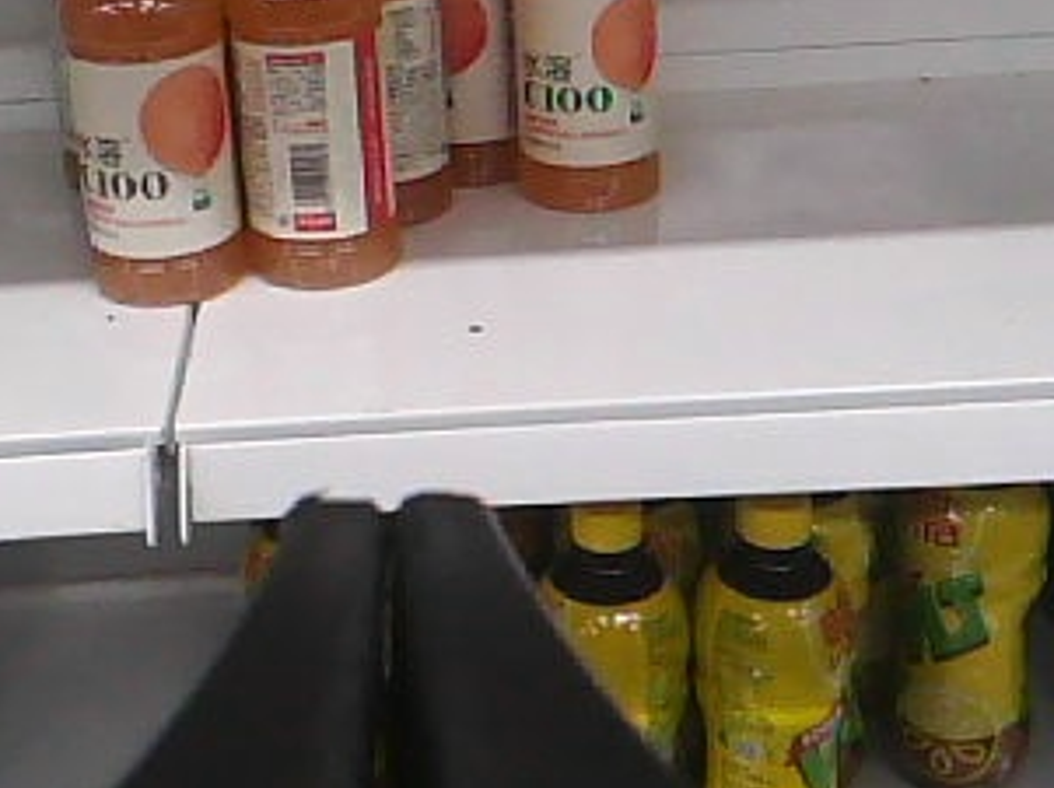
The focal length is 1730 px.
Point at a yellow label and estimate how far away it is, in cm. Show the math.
Location: (772, 656)
Edges: (706, 722), (839, 720)
Span in the image = √((839 - 706)² + (722 - 720)²) = 133 px
True span ≈ 5.4 cm
Distance from the camera = focal length · true span / span in the image = 1730 · 5.4 / 133 = 70.2 cm
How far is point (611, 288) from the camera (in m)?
0.696
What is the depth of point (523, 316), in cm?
67.8
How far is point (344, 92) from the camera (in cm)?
68.1
